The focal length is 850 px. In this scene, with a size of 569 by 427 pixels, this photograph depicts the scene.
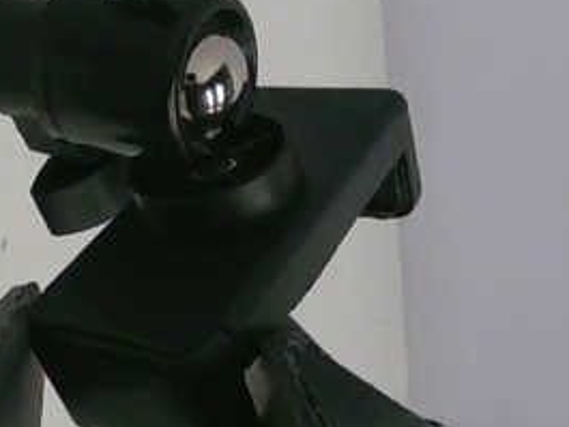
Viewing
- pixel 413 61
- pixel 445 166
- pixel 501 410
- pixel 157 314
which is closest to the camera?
pixel 157 314

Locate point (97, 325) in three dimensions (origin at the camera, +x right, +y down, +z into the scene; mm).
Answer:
(-27, 16, 121)

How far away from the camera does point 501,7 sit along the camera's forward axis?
66.8 centimetres

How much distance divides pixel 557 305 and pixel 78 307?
0.79 metres

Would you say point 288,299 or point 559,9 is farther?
point 559,9

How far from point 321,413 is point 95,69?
0.208 ft

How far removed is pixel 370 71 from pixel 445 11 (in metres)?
0.07

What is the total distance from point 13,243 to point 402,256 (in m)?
0.60

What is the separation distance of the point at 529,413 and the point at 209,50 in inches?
37.08

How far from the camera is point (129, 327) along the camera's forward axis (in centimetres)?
12.0

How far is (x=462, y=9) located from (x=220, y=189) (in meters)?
0.59

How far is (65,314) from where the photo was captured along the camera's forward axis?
0.12 meters

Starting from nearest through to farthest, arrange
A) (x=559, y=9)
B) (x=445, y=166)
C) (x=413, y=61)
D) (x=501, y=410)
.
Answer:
(x=559, y=9), (x=413, y=61), (x=445, y=166), (x=501, y=410)

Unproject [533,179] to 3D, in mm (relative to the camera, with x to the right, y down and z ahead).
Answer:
(212, -30, 767)

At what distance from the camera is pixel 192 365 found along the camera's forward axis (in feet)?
0.37

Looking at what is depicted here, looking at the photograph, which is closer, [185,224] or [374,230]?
[185,224]

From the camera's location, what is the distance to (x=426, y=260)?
2.947 ft

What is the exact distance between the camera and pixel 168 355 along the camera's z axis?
11.5 centimetres

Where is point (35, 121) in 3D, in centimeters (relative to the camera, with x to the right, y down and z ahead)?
(-4.5, -1.7, 14.7)

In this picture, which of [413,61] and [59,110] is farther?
[413,61]

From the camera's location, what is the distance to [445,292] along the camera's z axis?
92.0 cm

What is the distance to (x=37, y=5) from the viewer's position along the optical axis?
136 mm

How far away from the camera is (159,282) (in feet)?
0.41
